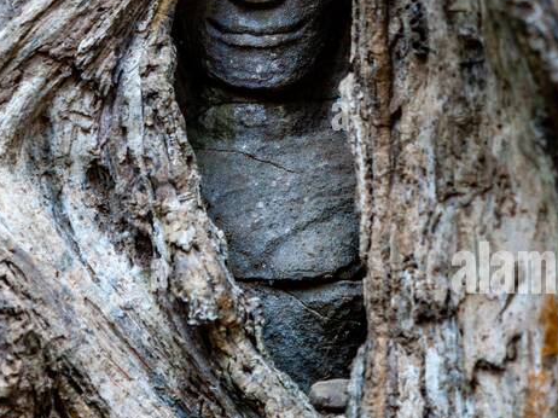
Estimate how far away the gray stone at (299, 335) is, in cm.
243.9
